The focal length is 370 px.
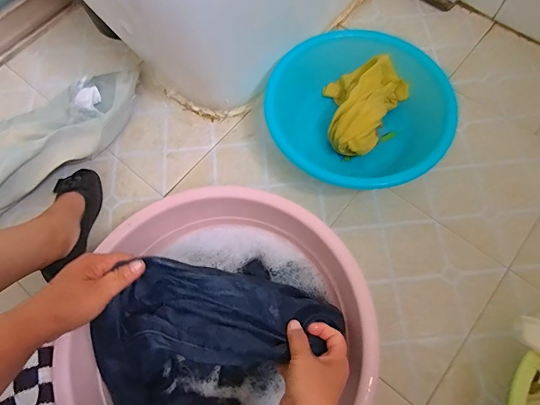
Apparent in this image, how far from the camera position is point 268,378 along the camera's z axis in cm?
54.3

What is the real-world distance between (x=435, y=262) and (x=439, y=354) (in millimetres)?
160

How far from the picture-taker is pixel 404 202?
749mm

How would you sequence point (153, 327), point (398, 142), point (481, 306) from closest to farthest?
point (153, 327), point (481, 306), point (398, 142)

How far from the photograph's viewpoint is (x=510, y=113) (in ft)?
2.680

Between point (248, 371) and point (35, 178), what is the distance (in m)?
0.537

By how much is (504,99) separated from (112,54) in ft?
3.019

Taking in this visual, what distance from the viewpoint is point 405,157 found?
738 mm

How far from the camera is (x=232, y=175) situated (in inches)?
30.70

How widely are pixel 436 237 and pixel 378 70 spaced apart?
356mm

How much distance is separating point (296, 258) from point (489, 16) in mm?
808

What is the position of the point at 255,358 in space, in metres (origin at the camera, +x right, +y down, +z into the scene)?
(-0.017, 0.179, 0.428)

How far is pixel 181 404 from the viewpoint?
1.669 feet

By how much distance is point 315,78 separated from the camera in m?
0.812

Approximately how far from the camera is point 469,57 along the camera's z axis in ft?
2.892

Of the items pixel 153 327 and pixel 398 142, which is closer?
pixel 153 327

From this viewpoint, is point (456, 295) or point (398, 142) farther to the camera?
point (398, 142)

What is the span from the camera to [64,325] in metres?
0.348

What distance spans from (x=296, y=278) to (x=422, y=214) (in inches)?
12.15

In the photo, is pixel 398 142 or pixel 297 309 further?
pixel 398 142

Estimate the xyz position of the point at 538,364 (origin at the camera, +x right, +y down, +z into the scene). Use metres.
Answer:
(0.380, 0.229, 0.529)

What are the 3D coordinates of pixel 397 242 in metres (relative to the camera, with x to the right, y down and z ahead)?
(0.242, 0.076, 0.708)

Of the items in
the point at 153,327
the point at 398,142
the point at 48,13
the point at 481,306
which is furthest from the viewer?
the point at 48,13
